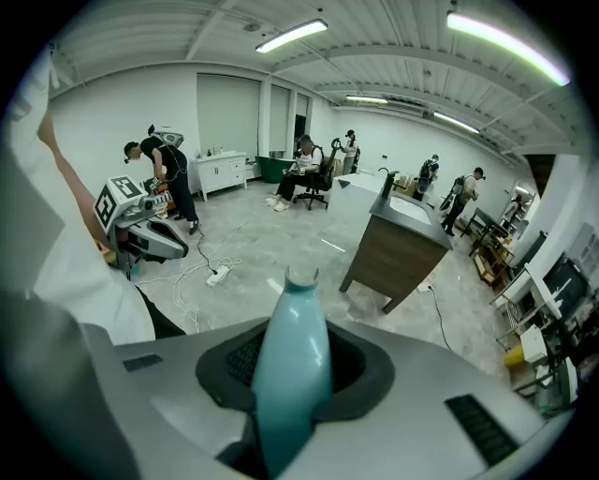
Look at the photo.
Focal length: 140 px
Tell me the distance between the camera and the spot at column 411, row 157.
3.01 m

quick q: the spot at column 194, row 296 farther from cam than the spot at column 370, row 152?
Nope

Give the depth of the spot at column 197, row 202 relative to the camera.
2.28 m

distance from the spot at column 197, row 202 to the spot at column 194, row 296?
2.13 m

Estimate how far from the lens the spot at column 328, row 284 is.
1.20 m

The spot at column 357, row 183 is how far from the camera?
1.80 m

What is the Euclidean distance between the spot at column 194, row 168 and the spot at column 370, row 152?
4.77 m

